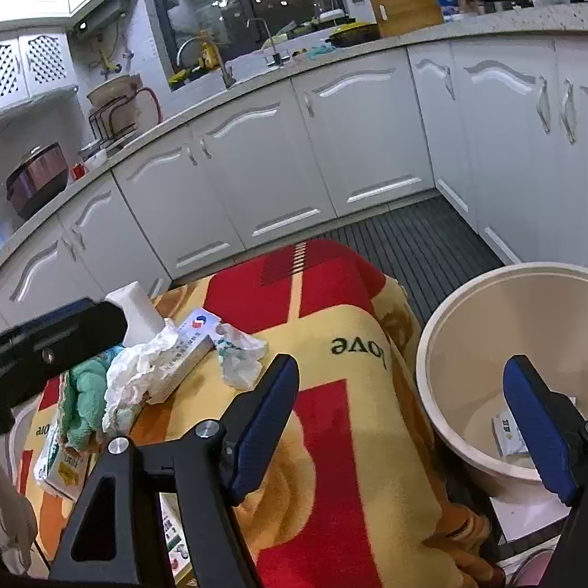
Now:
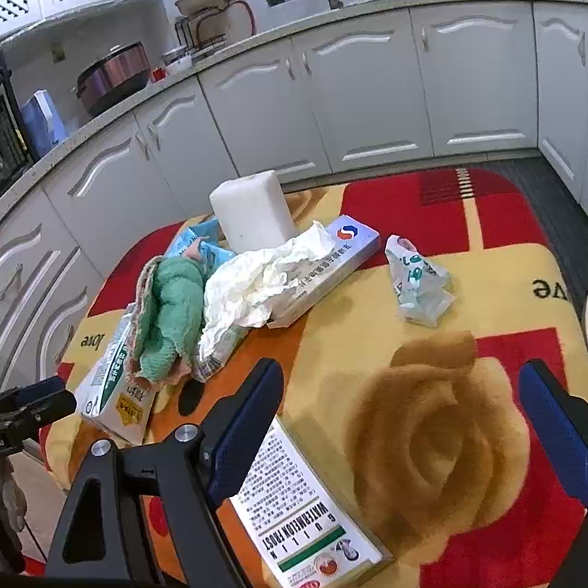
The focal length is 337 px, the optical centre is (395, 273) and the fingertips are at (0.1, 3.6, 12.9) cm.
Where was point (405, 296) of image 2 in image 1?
[225, 370]
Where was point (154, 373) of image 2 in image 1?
[77, 443]
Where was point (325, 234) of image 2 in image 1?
[173, 328]
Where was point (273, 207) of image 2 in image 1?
[140, 311]
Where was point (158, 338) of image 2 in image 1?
[78, 418]
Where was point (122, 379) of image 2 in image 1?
[60, 451]
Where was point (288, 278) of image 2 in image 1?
[153, 365]
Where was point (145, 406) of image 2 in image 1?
[80, 471]
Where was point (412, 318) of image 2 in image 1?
[233, 386]
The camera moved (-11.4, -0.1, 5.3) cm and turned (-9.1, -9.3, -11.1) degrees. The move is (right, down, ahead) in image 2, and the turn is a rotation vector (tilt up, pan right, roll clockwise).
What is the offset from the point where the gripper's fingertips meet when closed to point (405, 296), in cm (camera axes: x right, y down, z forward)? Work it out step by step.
Match in image 1: (225, 370)
Lens distortion: too large to triangulate
Depth by eye ≈ 21.8 cm
Right of the camera = (x - centre x) · depth / focal length = (405 - 395) · 21.8 / 337 = 0.6 cm
Down from the camera = (y - centre y) · depth / focal length = (296 - 273) · 21.8 / 337 = 1.5 cm
From the fingertips = (right, down, depth) - fingertips = (0.6, 1.5, 21.8) - (0.1, 3.6, 12.9) = (0.5, -2.1, 8.9) cm
Between the fingers? no
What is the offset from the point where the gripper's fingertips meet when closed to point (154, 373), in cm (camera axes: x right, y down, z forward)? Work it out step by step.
Match in image 1: (77, 443)
Lens distortion: too large to triangulate
Depth by eye ≈ 17.9 cm
Right of the camera ≈ -16.5 cm
Down from the camera ≈ 6.8 cm
From the fingertips = (right, down, depth) - fingertips = (-16.5, 6.8, 17.9) - (0.1, 3.6, 12.9) = (-16.6, 3.2, 5.0) cm
Between the fingers? no
